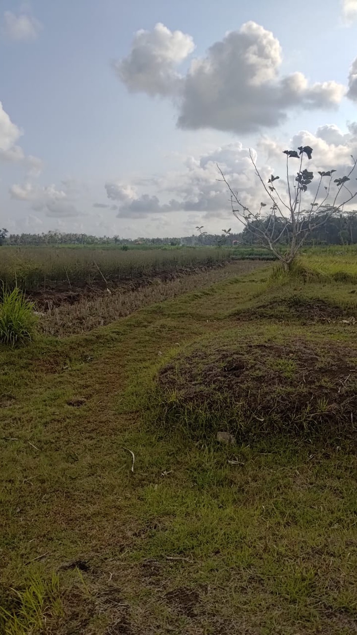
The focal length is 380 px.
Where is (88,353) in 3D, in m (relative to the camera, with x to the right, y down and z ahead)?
(-1.22, 0.49, 5.19)

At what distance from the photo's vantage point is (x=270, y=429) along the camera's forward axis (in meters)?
2.99

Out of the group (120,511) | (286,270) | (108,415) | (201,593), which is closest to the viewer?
(201,593)

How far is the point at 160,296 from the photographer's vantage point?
10094mm

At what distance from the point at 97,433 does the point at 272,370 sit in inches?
64.0

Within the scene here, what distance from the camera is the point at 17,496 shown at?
96.7 inches

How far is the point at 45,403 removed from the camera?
12.6ft

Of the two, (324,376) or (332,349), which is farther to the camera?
(332,349)

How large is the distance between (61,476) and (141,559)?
0.98 meters

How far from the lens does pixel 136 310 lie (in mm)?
8117

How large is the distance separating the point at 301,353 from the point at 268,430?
107cm

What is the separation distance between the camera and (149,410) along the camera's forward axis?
3.53 meters

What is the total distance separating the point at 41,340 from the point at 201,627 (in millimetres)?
4366

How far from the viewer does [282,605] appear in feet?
5.33

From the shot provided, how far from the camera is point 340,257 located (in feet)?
52.3

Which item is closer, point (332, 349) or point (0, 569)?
point (0, 569)

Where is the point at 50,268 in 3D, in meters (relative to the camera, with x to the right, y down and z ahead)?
(-3.34, -1.28, 9.98)

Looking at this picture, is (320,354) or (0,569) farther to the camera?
(320,354)

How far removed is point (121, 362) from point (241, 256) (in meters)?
26.0

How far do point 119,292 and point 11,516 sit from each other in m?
8.78

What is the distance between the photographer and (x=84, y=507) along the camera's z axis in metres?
2.34

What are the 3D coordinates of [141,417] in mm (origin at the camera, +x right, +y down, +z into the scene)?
(-333, 904, 3465)

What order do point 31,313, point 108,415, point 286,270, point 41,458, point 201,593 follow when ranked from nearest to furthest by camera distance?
point 201,593 → point 41,458 → point 108,415 → point 31,313 → point 286,270
